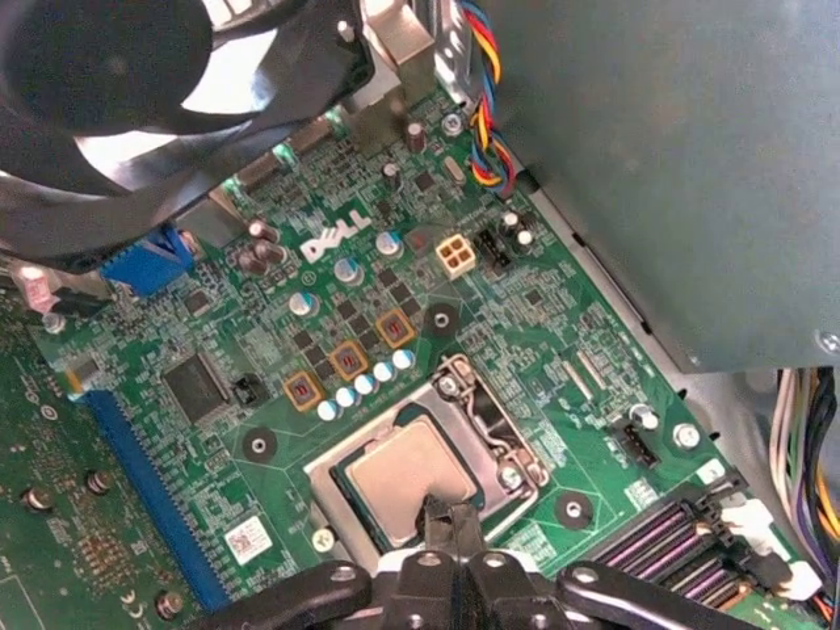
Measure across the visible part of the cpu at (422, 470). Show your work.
True span: about 3.3 cm
Endpoints: (369, 508), (452, 450)
Span in the image = sqrt((452 - 369)^2 + (508 - 450)^2) = 101 px
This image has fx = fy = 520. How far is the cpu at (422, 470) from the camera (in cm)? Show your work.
Depth = focal length * true span / span in the image = 520 * 3.3 / 101 = 17.0 cm
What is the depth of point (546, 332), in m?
0.178
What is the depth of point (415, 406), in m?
0.172
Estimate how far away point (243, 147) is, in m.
0.135
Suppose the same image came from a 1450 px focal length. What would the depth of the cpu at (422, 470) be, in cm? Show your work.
Depth = focal length * true span / span in the image = 1450 * 3.3 / 101 = 47.4 cm
